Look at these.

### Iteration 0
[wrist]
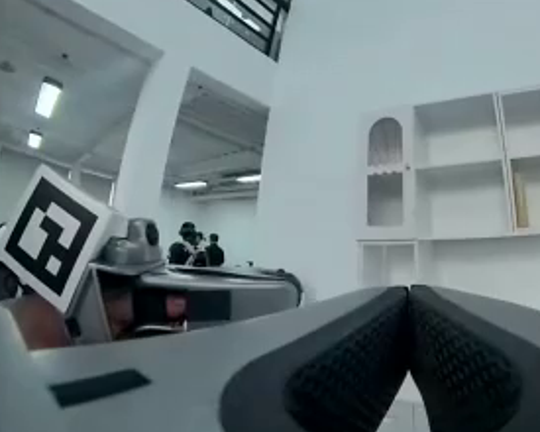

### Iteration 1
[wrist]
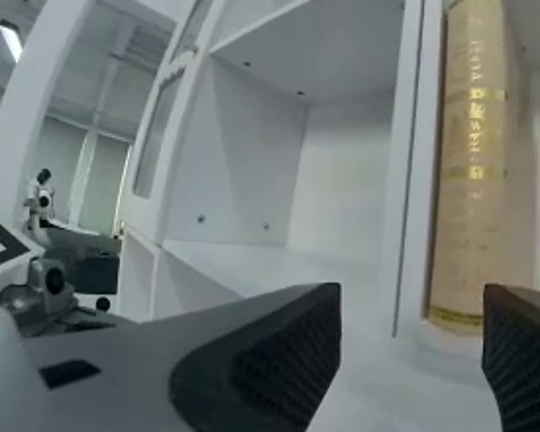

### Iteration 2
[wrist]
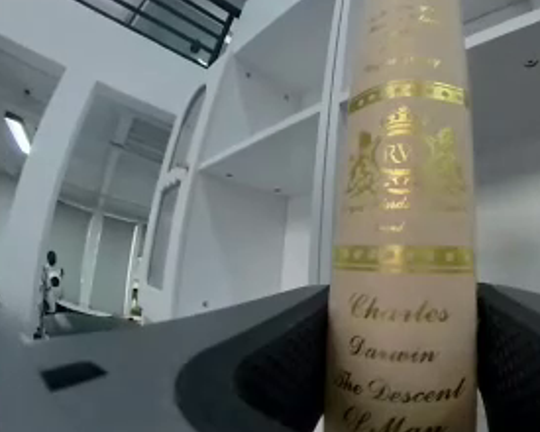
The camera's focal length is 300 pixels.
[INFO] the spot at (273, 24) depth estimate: 2.0 ft
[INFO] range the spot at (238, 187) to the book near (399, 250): 2.2 ft
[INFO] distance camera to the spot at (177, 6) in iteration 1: 5.8 ft
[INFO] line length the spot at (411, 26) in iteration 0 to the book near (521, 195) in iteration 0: 4.7 ft
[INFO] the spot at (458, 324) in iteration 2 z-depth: 0.2 ft
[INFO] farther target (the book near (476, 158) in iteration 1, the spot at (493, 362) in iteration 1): the book near (476, 158) in iteration 1
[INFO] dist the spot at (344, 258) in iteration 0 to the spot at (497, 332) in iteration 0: 5.8 ft
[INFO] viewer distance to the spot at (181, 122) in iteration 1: 1.6 ft
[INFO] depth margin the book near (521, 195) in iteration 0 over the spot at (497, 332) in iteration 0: 2.6 ft
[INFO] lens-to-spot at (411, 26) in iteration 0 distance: 5.2 ft
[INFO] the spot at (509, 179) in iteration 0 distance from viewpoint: 3.0 ft
